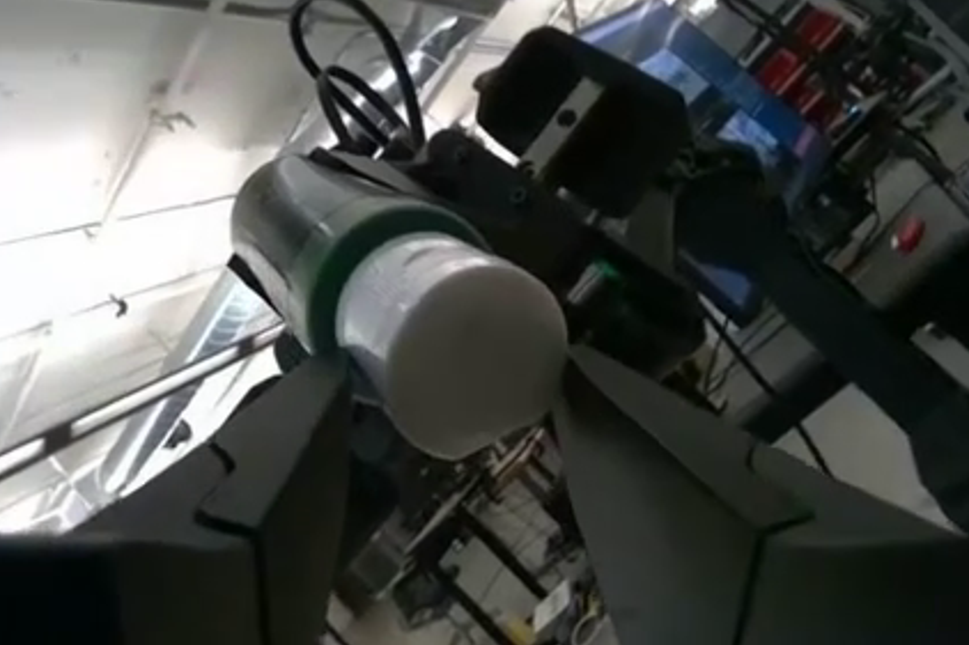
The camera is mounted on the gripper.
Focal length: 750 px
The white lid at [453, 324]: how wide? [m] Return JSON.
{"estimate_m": 0.026}

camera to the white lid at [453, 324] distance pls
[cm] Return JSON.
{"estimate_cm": 9.9}

